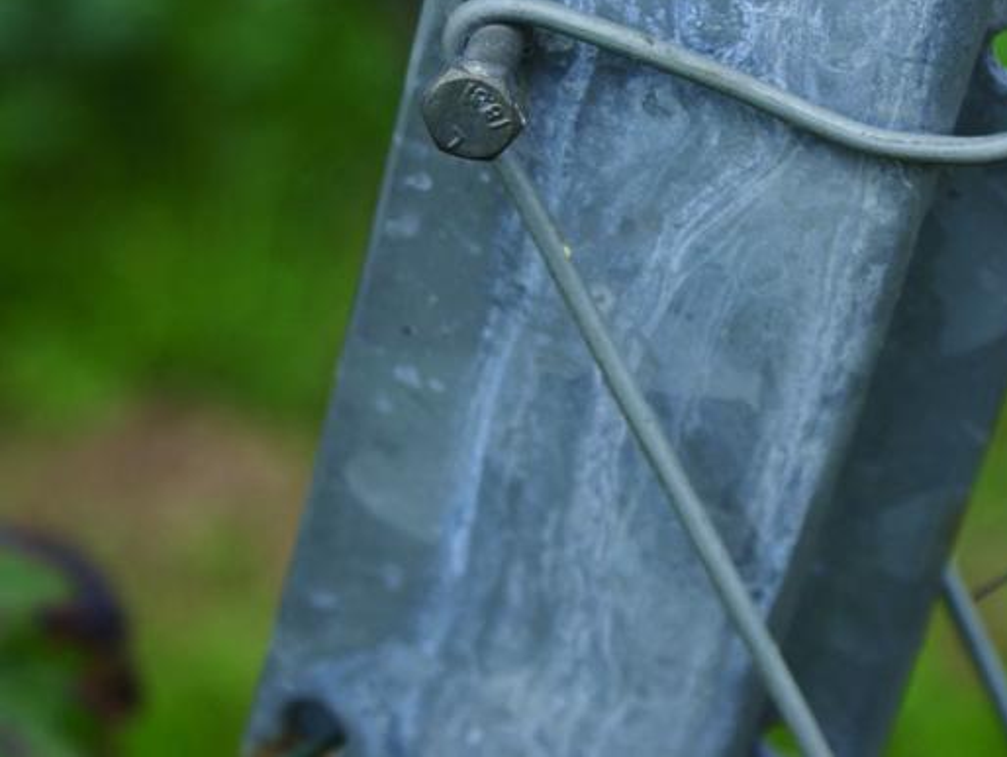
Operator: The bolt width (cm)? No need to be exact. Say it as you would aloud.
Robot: one centimetre
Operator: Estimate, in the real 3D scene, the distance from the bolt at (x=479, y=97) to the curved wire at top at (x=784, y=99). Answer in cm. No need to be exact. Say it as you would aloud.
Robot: three centimetres
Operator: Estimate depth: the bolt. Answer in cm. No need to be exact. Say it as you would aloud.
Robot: thirty-three centimetres
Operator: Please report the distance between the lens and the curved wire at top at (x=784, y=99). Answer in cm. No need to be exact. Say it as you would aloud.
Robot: thirty-three centimetres
